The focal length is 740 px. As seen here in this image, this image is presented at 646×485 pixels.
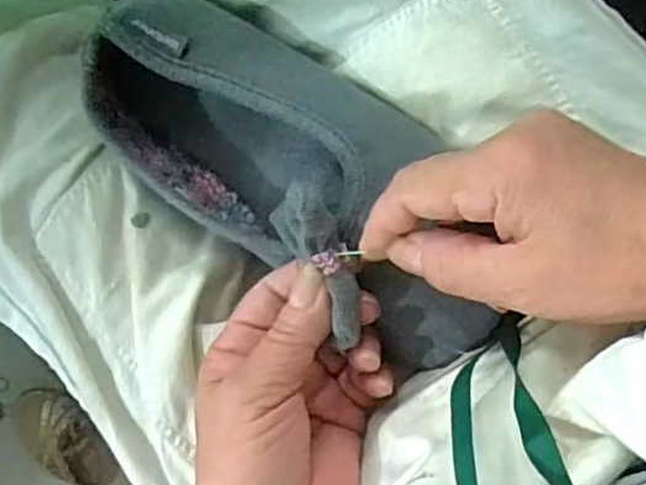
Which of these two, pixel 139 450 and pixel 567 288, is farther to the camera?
pixel 139 450

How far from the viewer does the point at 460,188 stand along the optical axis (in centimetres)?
25.9

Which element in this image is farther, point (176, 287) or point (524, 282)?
point (176, 287)

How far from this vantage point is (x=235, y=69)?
1.139 ft

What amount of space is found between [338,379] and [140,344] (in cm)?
10.2

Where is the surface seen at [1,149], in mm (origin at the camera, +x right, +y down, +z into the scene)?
(-158, -46, 366)

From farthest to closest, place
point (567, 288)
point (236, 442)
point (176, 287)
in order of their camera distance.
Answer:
1. point (176, 287)
2. point (236, 442)
3. point (567, 288)

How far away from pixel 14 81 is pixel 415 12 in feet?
0.644

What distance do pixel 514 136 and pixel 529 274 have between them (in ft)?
0.155

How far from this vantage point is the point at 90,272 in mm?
368

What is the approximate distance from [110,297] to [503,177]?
21.2cm

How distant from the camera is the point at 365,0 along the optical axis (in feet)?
1.123

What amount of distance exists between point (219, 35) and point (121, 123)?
6.9cm

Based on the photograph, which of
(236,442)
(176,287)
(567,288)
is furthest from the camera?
(176,287)

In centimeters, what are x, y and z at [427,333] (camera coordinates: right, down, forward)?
(4.6, 4.0, 32.0)

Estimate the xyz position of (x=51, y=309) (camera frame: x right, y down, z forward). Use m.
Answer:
(-0.138, 0.034, 0.375)

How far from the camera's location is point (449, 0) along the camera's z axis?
13.31 inches

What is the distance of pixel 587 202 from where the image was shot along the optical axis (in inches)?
9.50

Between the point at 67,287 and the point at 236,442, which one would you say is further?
the point at 67,287

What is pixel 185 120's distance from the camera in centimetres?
37.4

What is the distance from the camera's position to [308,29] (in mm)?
365

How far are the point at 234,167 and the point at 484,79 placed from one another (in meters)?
0.130

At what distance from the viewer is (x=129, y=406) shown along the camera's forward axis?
377 mm
